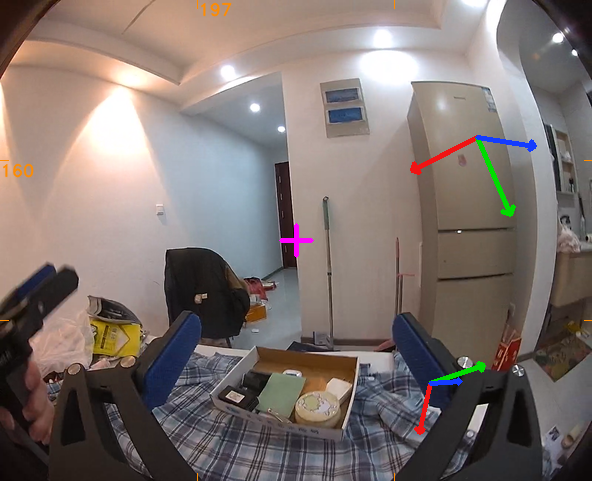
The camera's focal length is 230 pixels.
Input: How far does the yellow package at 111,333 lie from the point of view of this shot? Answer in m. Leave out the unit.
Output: 0.51
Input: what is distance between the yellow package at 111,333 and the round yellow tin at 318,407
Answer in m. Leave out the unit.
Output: 0.66
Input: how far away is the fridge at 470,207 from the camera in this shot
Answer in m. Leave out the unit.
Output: 0.89
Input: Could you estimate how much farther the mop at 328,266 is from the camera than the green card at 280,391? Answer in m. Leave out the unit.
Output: 1.32
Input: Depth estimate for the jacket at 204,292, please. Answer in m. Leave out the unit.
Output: 1.49
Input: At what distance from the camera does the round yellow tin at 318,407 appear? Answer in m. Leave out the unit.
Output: 0.29
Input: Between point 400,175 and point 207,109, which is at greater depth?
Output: point 207,109
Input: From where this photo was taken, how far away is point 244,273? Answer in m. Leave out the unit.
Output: 3.36
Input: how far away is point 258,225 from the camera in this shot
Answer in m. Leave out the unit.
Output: 3.85
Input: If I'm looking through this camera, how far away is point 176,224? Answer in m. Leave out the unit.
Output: 2.13
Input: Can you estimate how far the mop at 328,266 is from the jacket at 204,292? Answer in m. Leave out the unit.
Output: 0.93
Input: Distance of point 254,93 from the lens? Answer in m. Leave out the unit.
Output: 2.06
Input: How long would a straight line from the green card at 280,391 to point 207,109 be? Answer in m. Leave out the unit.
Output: 2.74
